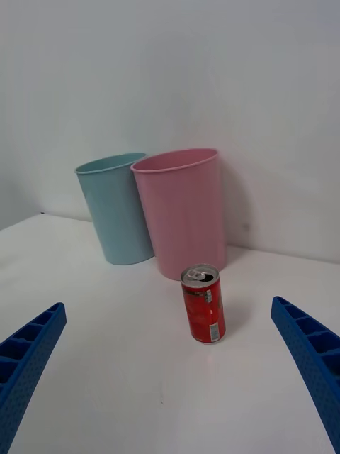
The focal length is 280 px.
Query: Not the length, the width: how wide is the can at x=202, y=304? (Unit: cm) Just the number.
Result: 5.0
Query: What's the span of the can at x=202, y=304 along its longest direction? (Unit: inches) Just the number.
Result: 4.4
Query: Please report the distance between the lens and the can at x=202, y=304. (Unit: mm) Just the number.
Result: 361
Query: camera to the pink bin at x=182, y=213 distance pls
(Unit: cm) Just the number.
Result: 48.3
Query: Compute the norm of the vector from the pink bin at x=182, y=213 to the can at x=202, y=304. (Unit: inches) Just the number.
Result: 6.9
